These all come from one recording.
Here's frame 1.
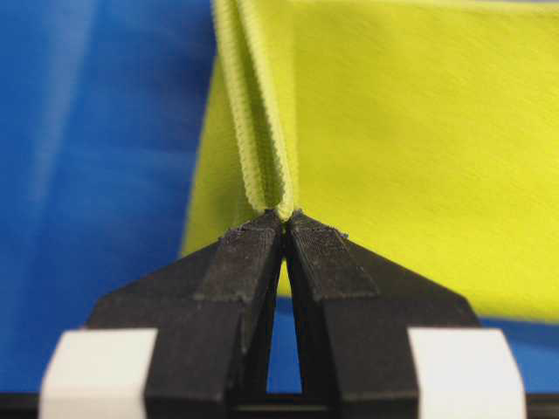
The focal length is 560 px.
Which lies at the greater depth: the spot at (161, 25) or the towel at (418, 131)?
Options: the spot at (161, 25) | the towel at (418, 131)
the spot at (161, 25)

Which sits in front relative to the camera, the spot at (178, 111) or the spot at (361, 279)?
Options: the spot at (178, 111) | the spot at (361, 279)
the spot at (361, 279)

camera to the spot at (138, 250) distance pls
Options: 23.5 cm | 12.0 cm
23.5 cm

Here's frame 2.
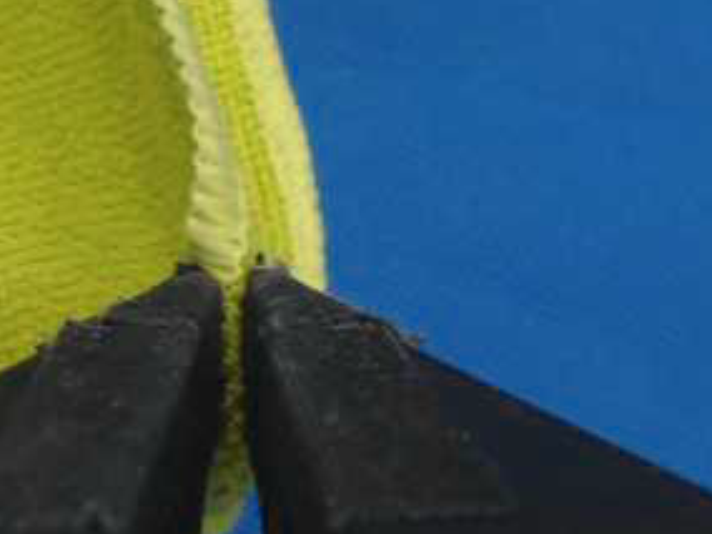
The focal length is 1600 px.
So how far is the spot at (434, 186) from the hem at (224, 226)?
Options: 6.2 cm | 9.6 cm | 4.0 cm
6.2 cm

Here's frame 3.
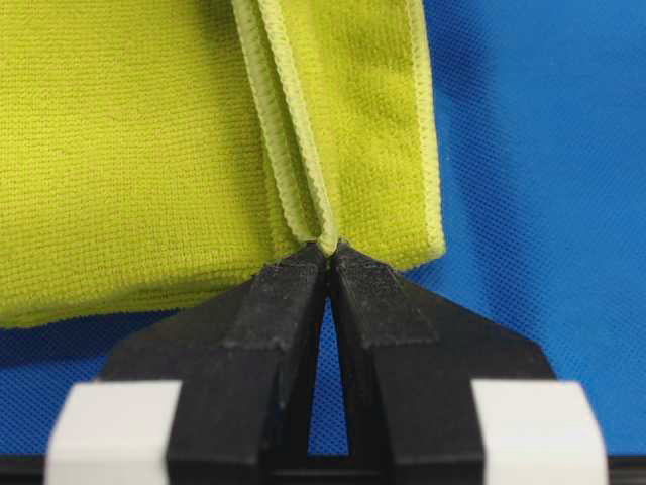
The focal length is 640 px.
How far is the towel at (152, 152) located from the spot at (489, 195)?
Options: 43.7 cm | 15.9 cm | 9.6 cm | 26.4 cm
9.6 cm

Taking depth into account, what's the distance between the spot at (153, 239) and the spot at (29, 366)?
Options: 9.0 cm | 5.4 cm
5.4 cm

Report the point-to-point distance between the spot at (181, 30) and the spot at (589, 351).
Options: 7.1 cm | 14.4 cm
14.4 cm

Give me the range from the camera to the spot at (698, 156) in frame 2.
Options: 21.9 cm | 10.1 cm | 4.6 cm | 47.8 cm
21.9 cm

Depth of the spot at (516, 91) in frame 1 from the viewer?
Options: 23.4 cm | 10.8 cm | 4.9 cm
23.4 cm

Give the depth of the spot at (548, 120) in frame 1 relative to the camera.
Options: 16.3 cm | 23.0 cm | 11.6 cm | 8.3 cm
23.0 cm

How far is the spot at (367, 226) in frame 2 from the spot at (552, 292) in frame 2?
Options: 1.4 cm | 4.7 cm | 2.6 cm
2.6 cm

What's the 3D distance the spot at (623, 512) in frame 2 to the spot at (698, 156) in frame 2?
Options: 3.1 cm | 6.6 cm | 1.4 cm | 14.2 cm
14.2 cm

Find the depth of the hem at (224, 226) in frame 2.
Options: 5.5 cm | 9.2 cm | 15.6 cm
15.6 cm

